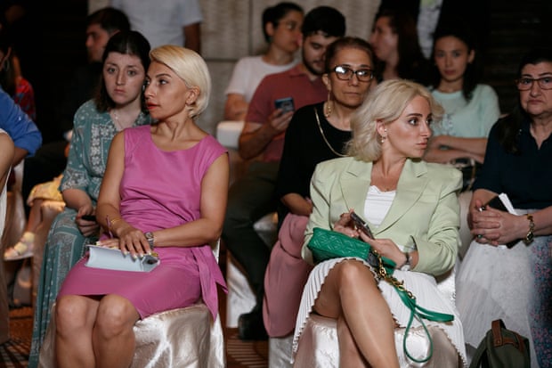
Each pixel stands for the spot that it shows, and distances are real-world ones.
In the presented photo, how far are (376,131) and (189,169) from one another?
0.74m

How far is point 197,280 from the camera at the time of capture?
5.51 m

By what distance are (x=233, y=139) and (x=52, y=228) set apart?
2151 millimetres

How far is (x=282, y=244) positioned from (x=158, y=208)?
118 cm

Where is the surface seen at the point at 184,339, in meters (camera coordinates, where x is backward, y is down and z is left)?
(-5.25, 0.52, 0.31)

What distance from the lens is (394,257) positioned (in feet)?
17.5

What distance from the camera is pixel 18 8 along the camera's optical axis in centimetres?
1086

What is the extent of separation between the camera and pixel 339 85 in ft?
21.8

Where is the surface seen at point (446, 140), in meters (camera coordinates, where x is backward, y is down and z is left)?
(-7.72, -0.22, -0.84)

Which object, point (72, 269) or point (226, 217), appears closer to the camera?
point (72, 269)

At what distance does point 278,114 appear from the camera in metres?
7.67

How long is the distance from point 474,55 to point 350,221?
2.74 meters

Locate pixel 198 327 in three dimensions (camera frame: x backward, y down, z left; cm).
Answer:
(-533, 49, 27)

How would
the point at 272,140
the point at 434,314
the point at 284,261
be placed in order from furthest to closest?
the point at 272,140, the point at 284,261, the point at 434,314

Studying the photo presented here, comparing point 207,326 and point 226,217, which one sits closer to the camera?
point 207,326

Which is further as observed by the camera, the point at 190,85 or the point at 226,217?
the point at 226,217

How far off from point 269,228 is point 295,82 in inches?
32.5

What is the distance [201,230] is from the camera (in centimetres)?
552

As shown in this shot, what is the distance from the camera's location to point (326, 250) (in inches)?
209

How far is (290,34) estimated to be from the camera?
371 inches

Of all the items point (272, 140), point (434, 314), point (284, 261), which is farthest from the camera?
point (272, 140)

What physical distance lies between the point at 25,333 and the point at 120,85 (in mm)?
1865

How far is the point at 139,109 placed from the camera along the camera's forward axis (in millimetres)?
6669
